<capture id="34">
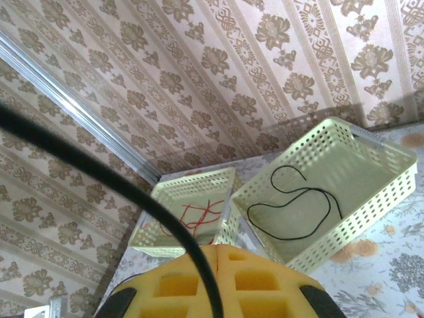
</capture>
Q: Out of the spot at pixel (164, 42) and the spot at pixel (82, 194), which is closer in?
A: spot at pixel (164, 42)
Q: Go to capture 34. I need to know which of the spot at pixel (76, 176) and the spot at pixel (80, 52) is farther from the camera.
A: spot at pixel (76, 176)
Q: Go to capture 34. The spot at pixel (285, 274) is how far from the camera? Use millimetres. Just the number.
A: 68
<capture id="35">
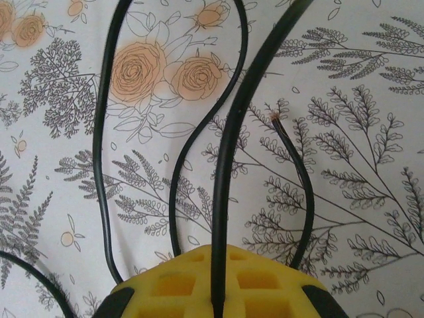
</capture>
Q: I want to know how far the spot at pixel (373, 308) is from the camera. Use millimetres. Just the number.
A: 98
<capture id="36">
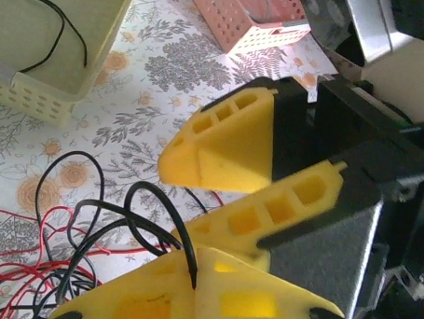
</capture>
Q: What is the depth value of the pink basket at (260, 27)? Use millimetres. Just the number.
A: 523
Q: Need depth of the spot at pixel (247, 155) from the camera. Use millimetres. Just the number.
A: 178
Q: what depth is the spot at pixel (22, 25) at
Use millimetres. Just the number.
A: 418
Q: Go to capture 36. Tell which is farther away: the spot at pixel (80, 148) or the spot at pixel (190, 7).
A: spot at pixel (190, 7)
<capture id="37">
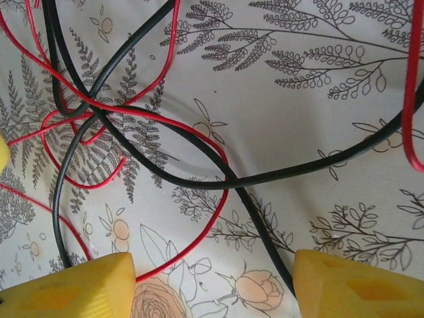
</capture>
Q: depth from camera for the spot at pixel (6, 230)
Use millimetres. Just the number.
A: 197
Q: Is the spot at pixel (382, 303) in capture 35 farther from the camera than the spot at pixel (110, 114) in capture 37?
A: No
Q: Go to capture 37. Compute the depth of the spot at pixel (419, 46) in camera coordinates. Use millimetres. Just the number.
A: 76
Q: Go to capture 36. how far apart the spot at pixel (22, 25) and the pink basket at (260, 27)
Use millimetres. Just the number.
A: 322
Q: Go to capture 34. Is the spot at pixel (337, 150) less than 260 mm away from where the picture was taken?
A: No
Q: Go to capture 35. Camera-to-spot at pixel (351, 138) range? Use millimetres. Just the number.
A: 113
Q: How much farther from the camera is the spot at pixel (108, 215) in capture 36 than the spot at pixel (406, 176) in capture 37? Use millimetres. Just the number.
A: 306
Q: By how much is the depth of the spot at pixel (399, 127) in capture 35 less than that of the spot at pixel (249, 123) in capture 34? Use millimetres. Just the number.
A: 586
